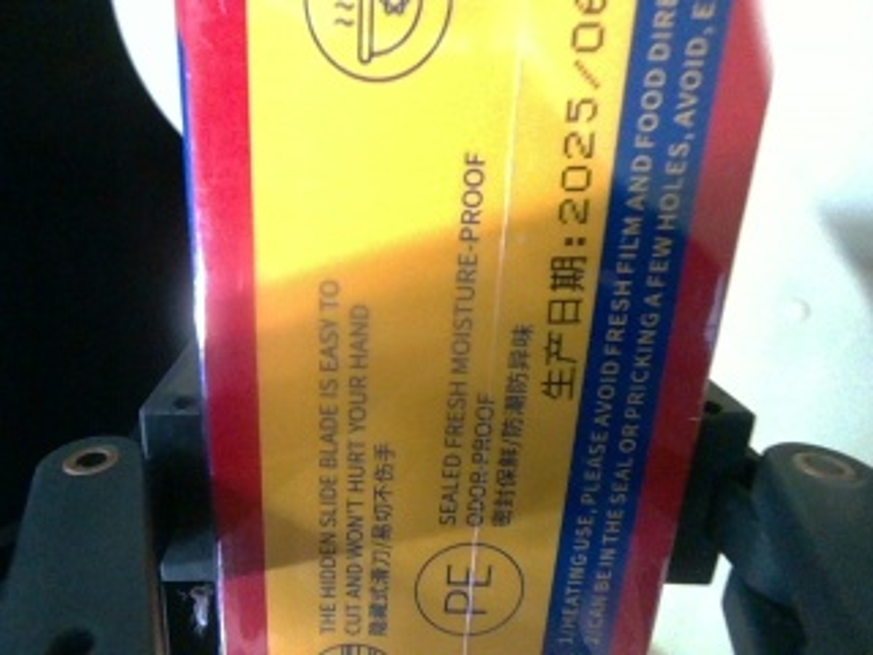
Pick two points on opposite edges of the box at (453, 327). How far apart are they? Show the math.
Actual size ≈ 5.6 cm
Endpoints: (203, 327), (716, 327)
Size in pixels = 716 - 203 = 513 px
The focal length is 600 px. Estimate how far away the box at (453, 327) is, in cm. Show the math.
Depth = focal length × actual size / size in pixels = 600 × 5.6 / 513 = 6.5 cm
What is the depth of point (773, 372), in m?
0.197
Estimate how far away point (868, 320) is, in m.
0.175
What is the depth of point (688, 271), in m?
0.063
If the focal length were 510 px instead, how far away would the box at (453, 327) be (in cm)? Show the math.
Depth = focal length × actual size / size in pixels = 510 × 5.6 / 513 = 5.6 cm
